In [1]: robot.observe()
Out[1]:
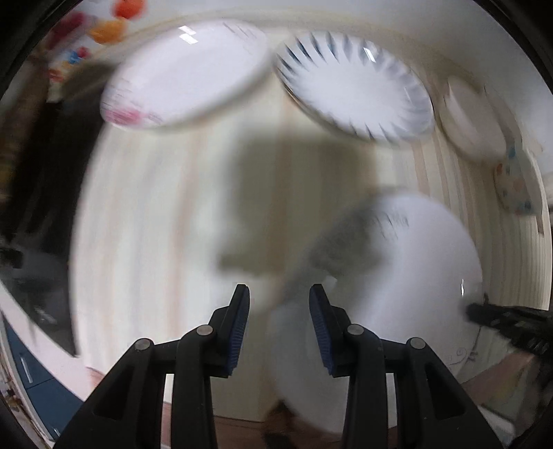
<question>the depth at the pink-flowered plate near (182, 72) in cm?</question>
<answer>21.1</answer>
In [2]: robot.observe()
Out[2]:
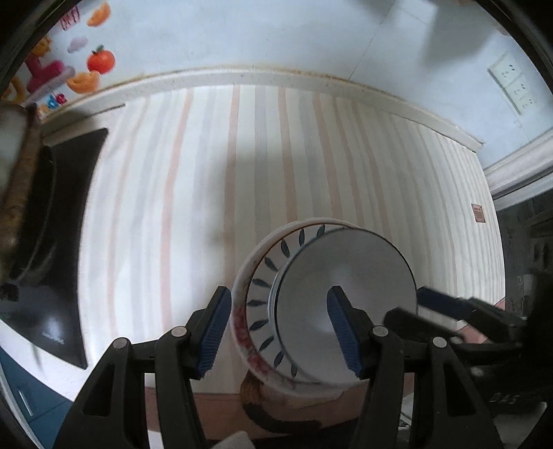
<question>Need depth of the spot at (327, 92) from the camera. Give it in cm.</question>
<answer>35.0</answer>
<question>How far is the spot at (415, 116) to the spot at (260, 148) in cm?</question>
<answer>40.4</answer>
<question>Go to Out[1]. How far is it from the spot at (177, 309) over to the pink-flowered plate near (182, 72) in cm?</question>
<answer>30.4</answer>
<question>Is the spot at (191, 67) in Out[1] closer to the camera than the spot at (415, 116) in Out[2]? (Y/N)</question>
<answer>Y.</answer>
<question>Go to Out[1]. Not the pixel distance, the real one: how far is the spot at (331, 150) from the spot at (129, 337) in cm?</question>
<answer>29.0</answer>
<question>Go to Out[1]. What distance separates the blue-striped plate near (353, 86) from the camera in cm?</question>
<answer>20.7</answer>
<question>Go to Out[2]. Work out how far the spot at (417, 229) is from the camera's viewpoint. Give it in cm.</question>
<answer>34.9</answer>
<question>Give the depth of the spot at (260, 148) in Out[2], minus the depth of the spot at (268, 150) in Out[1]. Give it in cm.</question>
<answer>11.5</answer>
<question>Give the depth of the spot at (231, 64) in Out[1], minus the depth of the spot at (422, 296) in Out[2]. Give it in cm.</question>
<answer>4.7</answer>
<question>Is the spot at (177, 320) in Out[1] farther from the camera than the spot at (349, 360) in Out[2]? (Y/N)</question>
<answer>Y.</answer>
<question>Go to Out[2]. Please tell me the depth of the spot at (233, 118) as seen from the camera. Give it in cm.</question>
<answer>31.3</answer>
